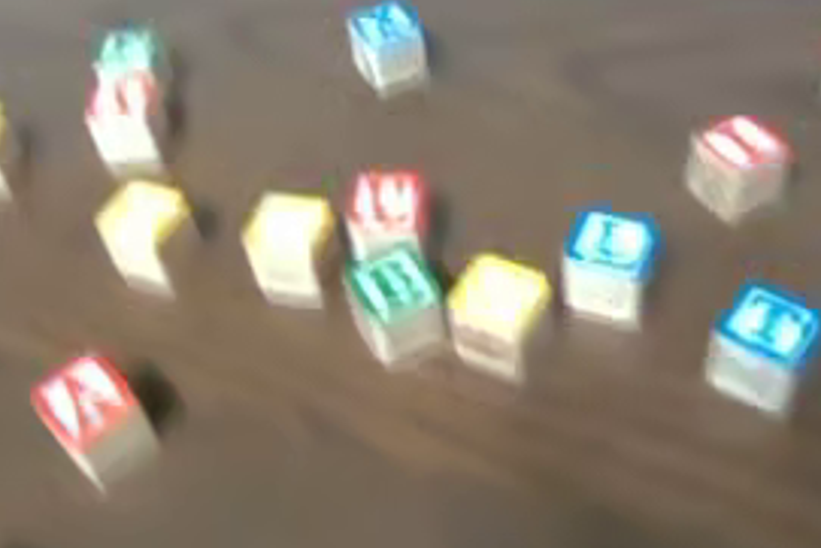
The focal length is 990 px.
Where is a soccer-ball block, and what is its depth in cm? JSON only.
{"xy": [737, 155], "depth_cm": 41.0}
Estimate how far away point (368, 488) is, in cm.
36.0
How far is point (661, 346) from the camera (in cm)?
38.7
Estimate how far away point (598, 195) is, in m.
0.45
